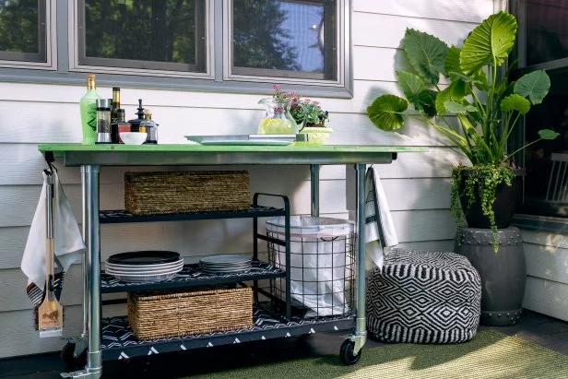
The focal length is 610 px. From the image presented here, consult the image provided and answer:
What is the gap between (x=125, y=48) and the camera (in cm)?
277

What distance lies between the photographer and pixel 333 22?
318 centimetres

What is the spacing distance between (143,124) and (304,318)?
103cm

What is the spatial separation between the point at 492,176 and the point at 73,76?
2041 mm

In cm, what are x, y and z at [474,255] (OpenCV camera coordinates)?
(97, 34, 313)

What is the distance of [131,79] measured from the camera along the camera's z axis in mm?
2736

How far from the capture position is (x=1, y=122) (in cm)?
254

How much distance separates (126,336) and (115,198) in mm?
670

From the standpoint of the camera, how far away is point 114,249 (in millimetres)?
2762

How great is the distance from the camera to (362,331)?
2.58 meters

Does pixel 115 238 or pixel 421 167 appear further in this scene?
pixel 421 167

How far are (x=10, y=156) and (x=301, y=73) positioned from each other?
1429 millimetres

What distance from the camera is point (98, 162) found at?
2100mm

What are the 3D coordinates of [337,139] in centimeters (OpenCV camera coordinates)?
(28, -26, 317)

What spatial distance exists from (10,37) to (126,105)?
1.79ft

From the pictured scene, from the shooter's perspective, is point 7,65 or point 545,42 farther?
point 545,42

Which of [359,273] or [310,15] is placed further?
[310,15]

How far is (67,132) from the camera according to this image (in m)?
2.64

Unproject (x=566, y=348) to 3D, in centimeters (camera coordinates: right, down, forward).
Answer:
(129, 72, 278)

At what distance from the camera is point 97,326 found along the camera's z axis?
7.04 ft

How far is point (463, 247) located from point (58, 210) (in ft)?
6.65
